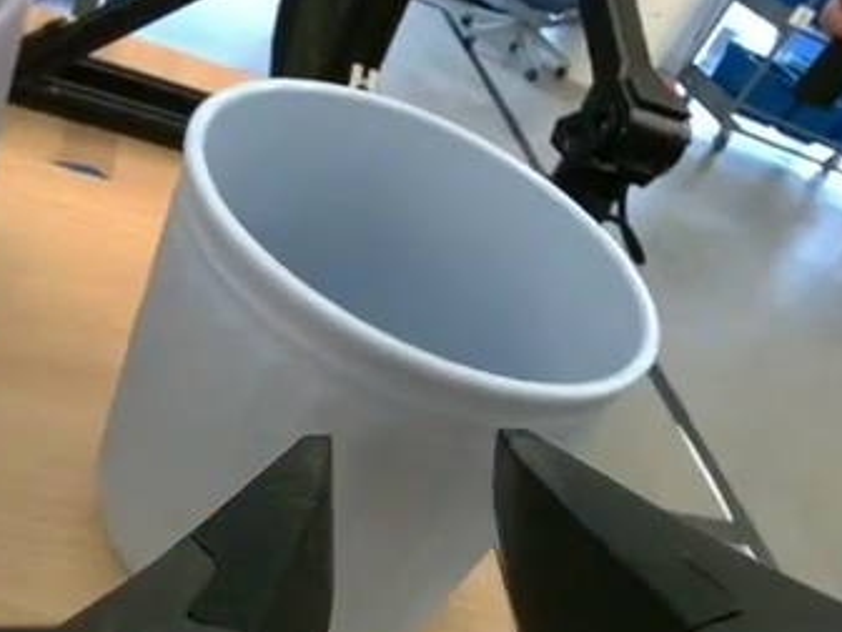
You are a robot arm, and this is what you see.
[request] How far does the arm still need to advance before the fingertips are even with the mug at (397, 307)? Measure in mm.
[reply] 85
